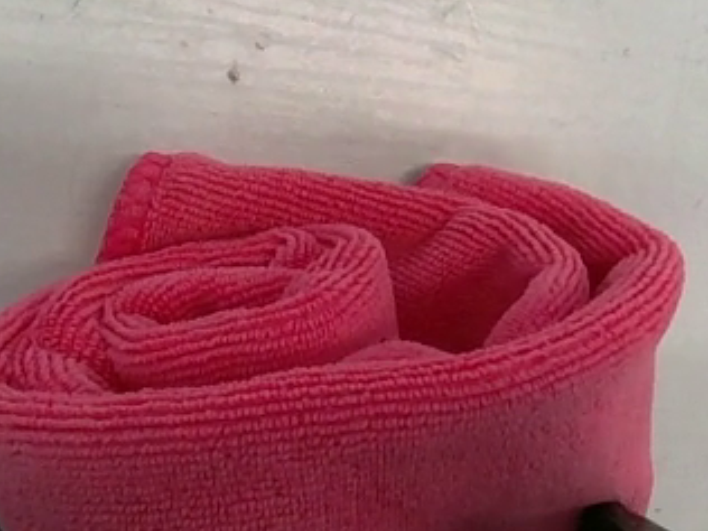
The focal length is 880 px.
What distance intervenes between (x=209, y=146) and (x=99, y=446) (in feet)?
0.218

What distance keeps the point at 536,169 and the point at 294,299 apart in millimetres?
69

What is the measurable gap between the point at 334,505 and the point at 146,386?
0.030 m

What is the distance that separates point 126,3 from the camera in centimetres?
14.3

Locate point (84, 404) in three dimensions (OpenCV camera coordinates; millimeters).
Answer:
(-31, 16, 99)

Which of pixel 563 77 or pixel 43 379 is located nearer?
pixel 43 379

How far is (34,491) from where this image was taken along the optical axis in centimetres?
10.0

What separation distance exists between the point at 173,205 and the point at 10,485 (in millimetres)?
55

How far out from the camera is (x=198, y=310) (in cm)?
12.6

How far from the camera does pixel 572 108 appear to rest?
0.554 ft

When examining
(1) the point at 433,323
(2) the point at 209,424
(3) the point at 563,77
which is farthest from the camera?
(3) the point at 563,77

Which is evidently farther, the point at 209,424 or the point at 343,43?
the point at 343,43

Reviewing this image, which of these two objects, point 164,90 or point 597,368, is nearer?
point 597,368

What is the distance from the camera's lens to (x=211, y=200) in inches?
5.61

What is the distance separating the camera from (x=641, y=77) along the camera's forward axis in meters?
0.172

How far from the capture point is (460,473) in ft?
0.349

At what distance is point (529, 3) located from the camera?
0.534 feet

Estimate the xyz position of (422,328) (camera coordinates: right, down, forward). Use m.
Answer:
(0.011, 0.011, 0.145)

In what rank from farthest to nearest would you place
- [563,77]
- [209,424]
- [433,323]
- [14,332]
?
[563,77] > [433,323] > [14,332] > [209,424]

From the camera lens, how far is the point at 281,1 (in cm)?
15.0

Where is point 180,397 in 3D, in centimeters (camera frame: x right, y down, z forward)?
(-2.0, 1.5, 9.9)

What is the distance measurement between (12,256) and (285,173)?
46mm
